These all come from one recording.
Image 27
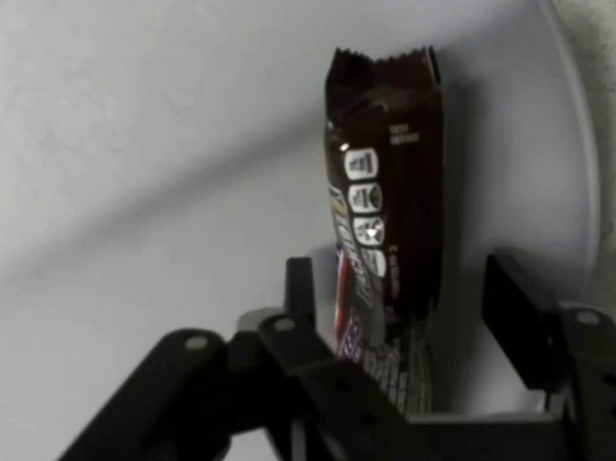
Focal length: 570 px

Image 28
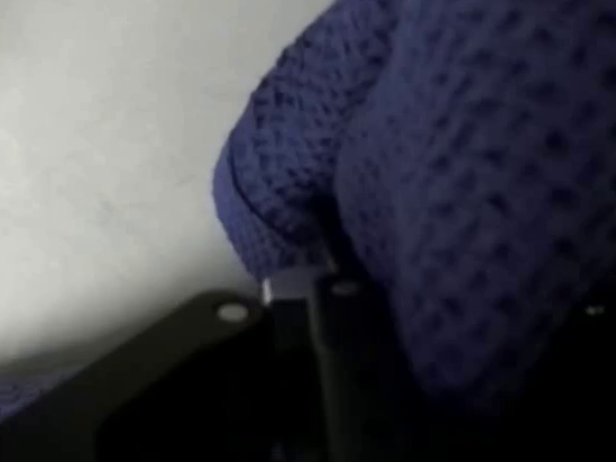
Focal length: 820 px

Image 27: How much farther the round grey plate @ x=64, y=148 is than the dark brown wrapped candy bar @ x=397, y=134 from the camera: 39 mm.
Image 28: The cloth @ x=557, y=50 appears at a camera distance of 88 mm.
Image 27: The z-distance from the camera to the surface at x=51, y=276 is 190 mm.
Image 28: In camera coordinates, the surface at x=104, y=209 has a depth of 196 mm.
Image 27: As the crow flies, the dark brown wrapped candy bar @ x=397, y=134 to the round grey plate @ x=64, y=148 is 104 mm.
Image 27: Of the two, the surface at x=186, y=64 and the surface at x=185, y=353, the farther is the surface at x=186, y=64.
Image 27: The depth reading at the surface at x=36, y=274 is 190 mm.
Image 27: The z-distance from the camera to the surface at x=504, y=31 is 147 mm.
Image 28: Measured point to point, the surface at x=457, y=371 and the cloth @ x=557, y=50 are 39 mm apart.
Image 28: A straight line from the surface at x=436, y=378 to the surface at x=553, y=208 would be 25 mm long.
